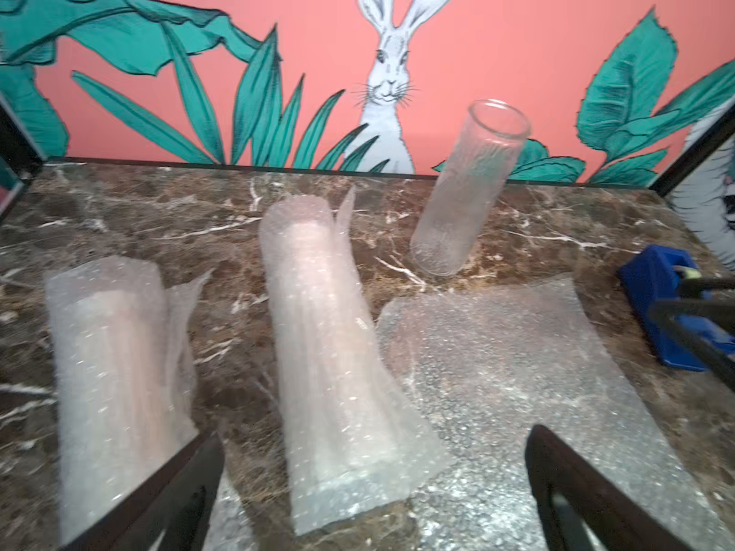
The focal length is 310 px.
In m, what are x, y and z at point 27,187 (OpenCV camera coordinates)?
(-0.459, -0.112, 0.422)

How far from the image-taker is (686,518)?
0.306 m

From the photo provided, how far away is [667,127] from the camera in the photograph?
57.9cm

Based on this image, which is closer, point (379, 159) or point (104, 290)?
point (104, 290)

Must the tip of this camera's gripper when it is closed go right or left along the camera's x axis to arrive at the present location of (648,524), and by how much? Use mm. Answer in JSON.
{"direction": "right", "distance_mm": 53}

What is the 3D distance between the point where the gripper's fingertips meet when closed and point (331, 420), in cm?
15.1

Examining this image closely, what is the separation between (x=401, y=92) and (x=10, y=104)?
0.554 meters

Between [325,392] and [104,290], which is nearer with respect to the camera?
[325,392]

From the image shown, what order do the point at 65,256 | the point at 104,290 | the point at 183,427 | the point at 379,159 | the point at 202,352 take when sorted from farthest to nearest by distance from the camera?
the point at 379,159 > the point at 65,256 > the point at 202,352 > the point at 104,290 > the point at 183,427

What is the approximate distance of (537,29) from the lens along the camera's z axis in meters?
0.439

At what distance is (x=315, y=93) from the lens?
0.476 meters

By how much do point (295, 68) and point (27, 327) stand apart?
0.430m

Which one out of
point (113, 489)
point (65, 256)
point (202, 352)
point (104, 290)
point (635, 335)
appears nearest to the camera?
point (113, 489)

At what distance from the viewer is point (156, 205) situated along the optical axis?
436 millimetres

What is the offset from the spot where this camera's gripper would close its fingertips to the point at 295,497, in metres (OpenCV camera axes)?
(-0.053, 0.099, 0.127)

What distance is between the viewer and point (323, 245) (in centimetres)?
33.6

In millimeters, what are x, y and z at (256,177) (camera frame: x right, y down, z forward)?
(-178, -148, 498)

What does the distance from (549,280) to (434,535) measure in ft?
1.155

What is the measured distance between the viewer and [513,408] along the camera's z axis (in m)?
0.345

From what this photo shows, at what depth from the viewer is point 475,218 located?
14.38 inches

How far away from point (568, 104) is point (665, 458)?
0.508 metres

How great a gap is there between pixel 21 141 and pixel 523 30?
752 mm

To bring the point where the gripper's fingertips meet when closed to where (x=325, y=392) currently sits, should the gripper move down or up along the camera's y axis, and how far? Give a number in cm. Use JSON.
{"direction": "down", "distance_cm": 3.8}

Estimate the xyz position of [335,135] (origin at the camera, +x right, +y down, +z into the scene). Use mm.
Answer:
(-55, -227, 531)

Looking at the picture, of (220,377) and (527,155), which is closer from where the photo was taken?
(220,377)

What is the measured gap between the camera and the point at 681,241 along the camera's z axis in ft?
1.852

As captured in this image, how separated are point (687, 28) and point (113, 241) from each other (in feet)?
2.854
